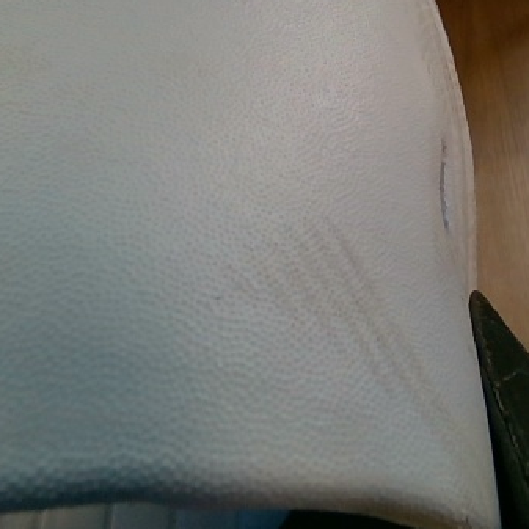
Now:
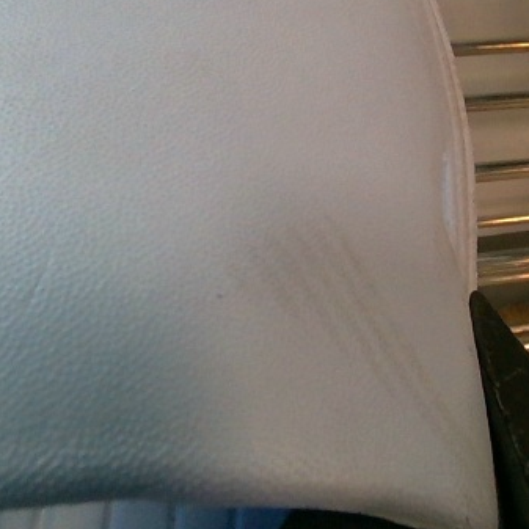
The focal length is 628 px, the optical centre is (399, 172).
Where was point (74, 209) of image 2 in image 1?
moved
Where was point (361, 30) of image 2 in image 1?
moved
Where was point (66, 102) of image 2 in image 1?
moved
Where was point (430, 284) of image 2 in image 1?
moved
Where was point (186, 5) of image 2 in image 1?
moved
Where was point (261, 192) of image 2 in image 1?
moved
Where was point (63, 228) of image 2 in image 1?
moved
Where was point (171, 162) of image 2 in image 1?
moved
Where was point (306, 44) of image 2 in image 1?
moved
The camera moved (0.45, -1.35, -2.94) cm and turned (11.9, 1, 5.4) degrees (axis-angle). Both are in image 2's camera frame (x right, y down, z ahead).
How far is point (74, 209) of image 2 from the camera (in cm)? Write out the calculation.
In image 1: it moved, so can't triangulate
Depth ≈ 5.6 cm
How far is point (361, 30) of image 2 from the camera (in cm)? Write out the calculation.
In image 1: it moved, so can't triangulate
Depth ≈ 8.2 cm
